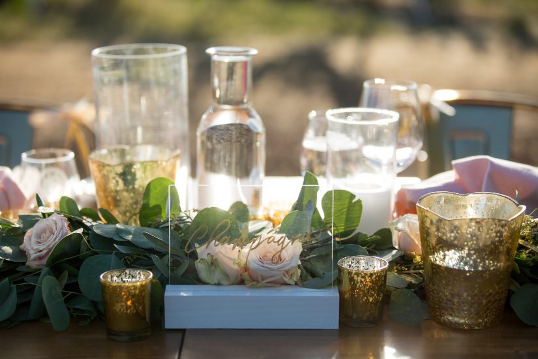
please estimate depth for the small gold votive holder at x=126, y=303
1.02 m

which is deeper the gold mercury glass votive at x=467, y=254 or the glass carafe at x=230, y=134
the glass carafe

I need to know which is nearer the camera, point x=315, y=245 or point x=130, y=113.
point x=315, y=245

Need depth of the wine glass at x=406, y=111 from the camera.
1.43 m

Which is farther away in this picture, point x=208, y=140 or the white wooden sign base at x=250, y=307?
point x=208, y=140

